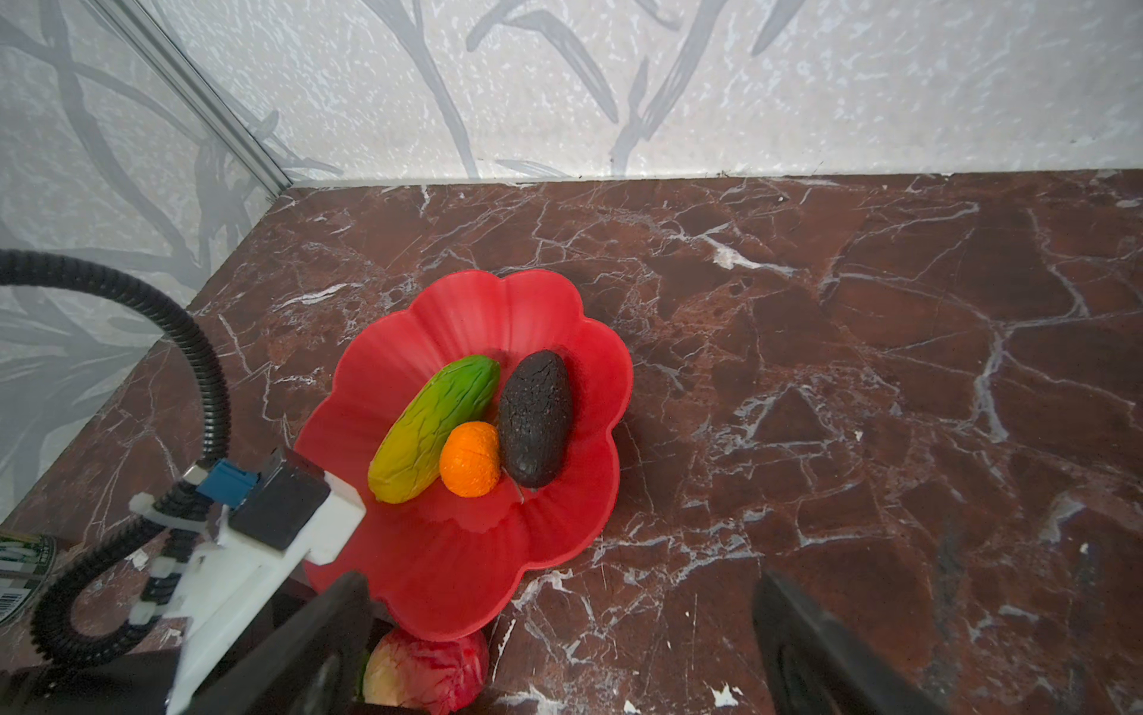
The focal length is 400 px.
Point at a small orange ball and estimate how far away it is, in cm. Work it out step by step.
Location: (471, 457)
Edge pixels: (440, 461), (499, 458)
Span in pixels = √((499 - 440)² + (461 - 458)²) = 59 px
Physical span ≈ 4.1 cm
Distance = focal length · physical span / span in pixels = 400 · 4.1 / 59 = 27.8 cm
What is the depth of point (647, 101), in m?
0.406
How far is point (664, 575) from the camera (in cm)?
24.7
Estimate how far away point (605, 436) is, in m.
0.257
